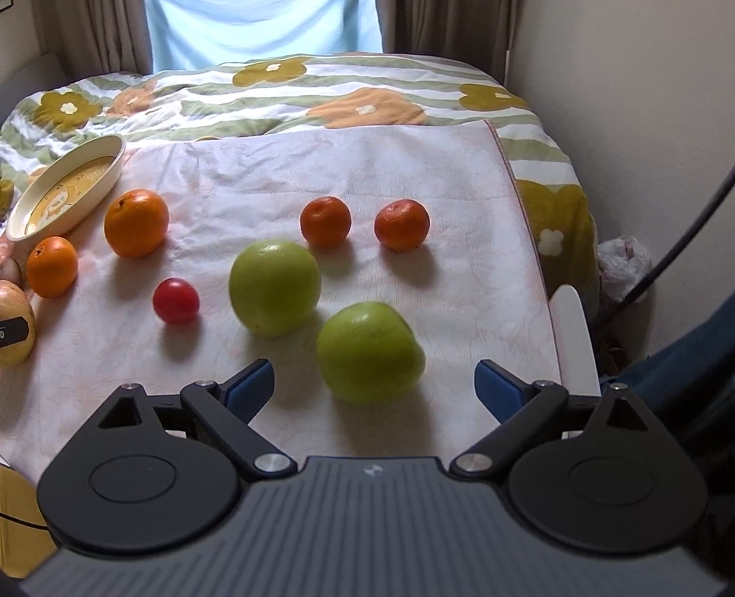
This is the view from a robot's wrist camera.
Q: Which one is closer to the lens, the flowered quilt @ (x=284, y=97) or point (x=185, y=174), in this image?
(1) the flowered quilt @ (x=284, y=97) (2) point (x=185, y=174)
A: 2
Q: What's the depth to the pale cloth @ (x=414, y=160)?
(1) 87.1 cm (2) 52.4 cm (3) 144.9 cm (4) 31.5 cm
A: 4
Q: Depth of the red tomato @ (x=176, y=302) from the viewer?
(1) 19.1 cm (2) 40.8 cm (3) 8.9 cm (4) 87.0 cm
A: 1
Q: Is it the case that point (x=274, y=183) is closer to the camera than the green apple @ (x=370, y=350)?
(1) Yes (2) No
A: 2
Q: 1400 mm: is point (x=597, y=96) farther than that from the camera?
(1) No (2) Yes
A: 1
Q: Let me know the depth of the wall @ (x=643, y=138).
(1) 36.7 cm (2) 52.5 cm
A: 2
